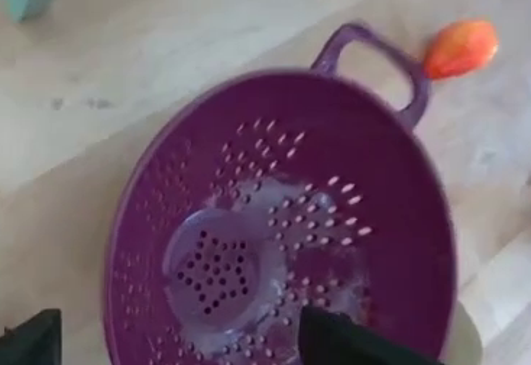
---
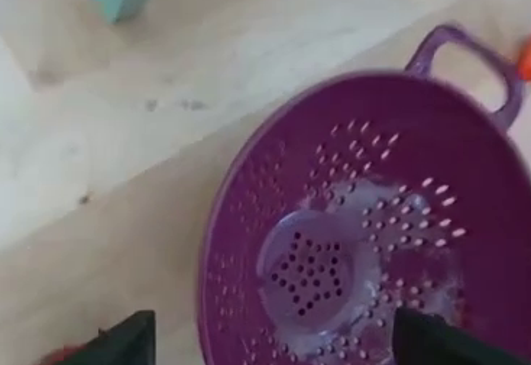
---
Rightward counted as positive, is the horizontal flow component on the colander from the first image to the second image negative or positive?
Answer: positive
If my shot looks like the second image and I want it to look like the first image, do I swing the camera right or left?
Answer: right
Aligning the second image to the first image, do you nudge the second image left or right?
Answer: left
